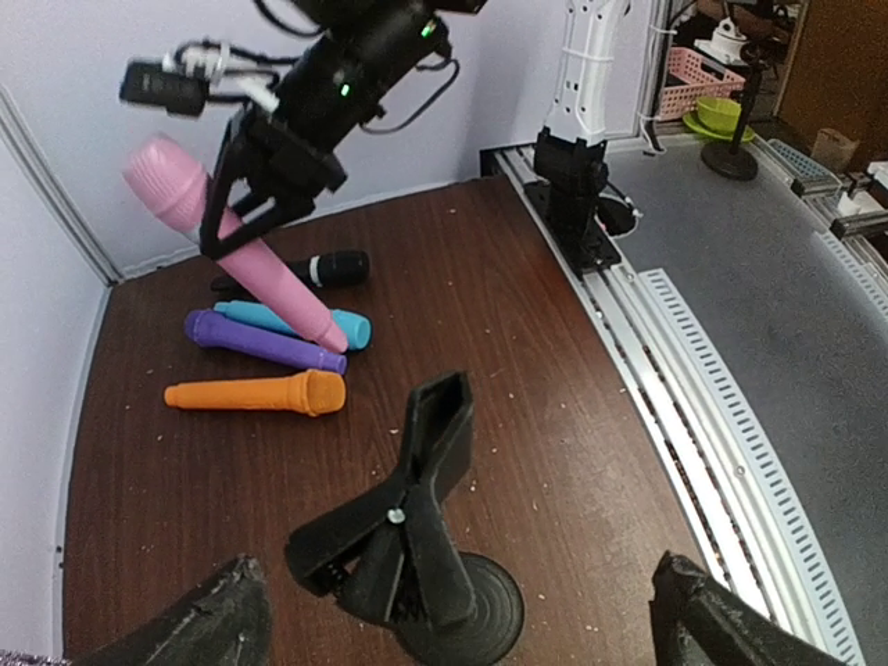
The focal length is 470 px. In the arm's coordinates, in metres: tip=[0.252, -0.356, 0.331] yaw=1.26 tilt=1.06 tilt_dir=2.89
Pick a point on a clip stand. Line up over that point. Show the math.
Clip stand: at (451, 604)
Spot straight below the gripper: (465, 594)
Error right in the image ≈ -0.004 m
Error up in the image ≈ -0.002 m
Image right, in the arm's axes = (cos(yaw), sin(yaw)) = (cos(1.26), sin(1.26)) = (0.306, 0.952)
Image up, in the arm's axes = (-sin(yaw), cos(yaw)) = (-0.952, 0.306)
Move = error right * image right + error up * image up = -0.004 * (0.306, 0.952) + (-0.002) * (-0.952, 0.306) = (0.001, -0.004) m
Goal = tip + move = (0.252, -0.356) + (0.001, -0.004) = (0.253, -0.360) m
Length of the move = sqrt(0.001^2 + (-0.004)^2) = 0.004 m
Already lined up (within 0.02 m)? 0.004 < 0.02, so yes
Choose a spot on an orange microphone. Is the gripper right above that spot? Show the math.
Orange microphone: at (312, 391)
Spot straight below the gripper: (465, 594)
Error right in the image ≈ -0.181 m
Error up in the image ≈ 0.224 m
Image right, in the arm's axes = (cos(yaw), sin(yaw)) = (cos(1.26), sin(1.26)) = (0.306, 0.952)
Image up, in the arm's axes = (-sin(yaw), cos(yaw)) = (-0.952, 0.306)
Move = error right * image right + error up * image up = -0.181 * (0.306, 0.952) + 0.224 * (-0.952, 0.306) = (-0.269, -0.104) m
Goal = tip + move = (0.252, -0.356) + (-0.269, -0.104) = (-0.017, -0.460) m
Length of the move = sqrt((-0.269)^2 + (-0.104)^2) = 0.288 m
Lined up (within 0.02 m)? 0.288 >= 0.02, so no
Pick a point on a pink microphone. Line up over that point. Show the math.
Pink microphone: at (164, 176)
Spot straight below the gripper: (465, 594)
Error right in the image ≈ -0.181 m
Error up in the image ≈ 0.209 m
Image right, in the arm's axes = (cos(yaw), sin(yaw)) = (cos(1.26), sin(1.26)) = (0.306, 0.952)
Image up, in the arm's axes = (-sin(yaw), cos(yaw)) = (-0.952, 0.306)
Move = error right * image right + error up * image up = -0.181 * (0.306, 0.952) + 0.209 * (-0.952, 0.306) = (-0.254, -0.108) m
Goal = tip + move = (0.252, -0.356) + (-0.254, -0.108) = (-0.002, -0.464) m
Length of the move = sqrt((-0.254)^2 + (-0.108)^2) = 0.276 m
Already lined up (within 0.02 m)? 0.276 >= 0.02, so no
